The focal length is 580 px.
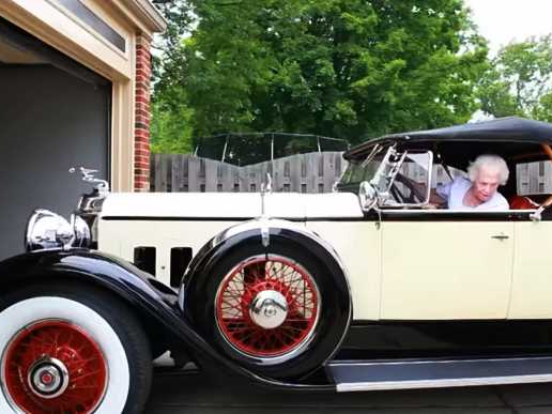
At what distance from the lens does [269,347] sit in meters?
3.14

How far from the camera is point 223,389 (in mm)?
3767

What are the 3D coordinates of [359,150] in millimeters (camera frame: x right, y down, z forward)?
(574, -387, 3949)

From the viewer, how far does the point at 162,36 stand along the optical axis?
1029 centimetres

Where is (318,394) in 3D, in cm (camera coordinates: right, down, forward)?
(27, 117, 364)

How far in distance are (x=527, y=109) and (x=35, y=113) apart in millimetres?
35147

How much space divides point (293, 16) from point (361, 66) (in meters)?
2.79

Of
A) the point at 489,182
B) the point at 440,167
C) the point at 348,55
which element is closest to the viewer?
the point at 489,182

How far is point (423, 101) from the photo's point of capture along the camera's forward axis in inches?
594

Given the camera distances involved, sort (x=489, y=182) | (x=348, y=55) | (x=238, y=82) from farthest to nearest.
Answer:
(x=348, y=55) → (x=238, y=82) → (x=489, y=182)

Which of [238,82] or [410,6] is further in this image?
[410,6]

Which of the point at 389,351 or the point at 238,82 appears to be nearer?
the point at 389,351

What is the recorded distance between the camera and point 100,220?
3.61 m

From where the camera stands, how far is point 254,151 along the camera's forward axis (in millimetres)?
10589

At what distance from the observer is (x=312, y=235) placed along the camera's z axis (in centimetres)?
304

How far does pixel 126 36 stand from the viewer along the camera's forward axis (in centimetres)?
601

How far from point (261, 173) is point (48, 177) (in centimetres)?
248

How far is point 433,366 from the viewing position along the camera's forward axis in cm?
313

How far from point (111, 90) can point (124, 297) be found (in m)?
3.61

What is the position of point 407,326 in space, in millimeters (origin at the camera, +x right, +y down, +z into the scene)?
(752, 688, 3303)

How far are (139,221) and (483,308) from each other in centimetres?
208

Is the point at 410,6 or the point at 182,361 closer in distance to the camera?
the point at 182,361

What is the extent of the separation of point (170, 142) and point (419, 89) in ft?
45.5
